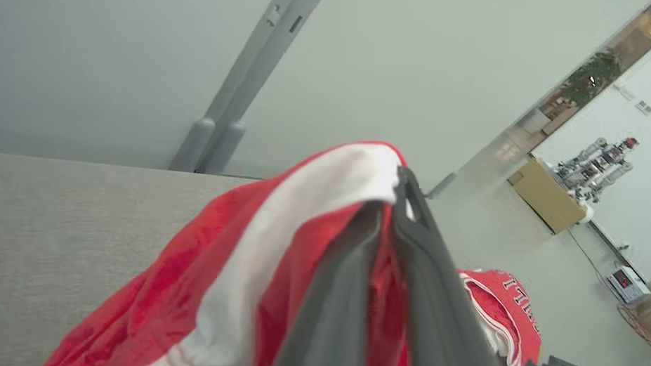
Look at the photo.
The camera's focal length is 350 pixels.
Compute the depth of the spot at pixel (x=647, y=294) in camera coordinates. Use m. 2.25
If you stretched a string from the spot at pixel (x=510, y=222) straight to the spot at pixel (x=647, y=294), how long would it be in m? 1.38
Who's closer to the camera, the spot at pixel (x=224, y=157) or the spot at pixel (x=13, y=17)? spot at pixel (x=13, y=17)
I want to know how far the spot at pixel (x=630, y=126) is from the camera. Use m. 2.81
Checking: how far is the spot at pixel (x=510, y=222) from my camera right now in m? 2.08
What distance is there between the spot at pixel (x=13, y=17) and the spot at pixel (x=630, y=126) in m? 4.08
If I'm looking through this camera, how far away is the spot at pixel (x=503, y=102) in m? 1.00
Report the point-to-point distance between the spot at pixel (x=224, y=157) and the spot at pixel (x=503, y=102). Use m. 0.84
